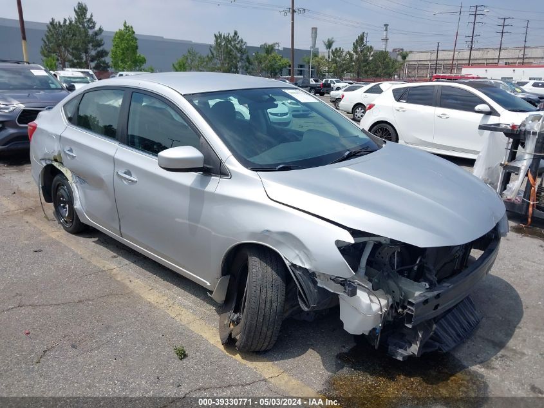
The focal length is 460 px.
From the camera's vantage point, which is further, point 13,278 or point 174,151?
point 13,278

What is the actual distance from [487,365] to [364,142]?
189cm

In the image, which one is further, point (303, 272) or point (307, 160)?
point (307, 160)

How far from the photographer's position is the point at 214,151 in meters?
3.08

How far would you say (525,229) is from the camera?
5.34 metres

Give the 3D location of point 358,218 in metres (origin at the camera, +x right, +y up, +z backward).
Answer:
(0.48, -0.08, -2.51)

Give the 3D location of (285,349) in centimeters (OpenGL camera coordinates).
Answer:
(9, -97, -307)

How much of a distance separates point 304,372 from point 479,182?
192 centimetres

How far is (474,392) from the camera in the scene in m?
2.65

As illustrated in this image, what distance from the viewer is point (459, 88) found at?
867cm

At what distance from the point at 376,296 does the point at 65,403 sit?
1837 millimetres

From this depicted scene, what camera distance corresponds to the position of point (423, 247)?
8.41 feet

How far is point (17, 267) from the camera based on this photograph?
4.27 metres

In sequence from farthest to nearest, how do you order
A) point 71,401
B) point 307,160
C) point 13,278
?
point 13,278 → point 307,160 → point 71,401

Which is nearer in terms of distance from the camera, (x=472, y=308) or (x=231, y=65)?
(x=472, y=308)

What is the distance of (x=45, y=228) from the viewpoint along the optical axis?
207 inches

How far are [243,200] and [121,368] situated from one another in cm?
130

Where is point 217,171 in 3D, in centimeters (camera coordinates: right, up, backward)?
(-36, 21, -304)

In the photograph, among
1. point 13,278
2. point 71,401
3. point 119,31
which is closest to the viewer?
point 71,401

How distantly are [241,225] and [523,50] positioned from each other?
302 ft

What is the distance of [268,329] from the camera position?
9.28 feet

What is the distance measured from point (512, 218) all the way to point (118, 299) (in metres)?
4.77

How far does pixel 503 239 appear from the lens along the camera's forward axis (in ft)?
16.5
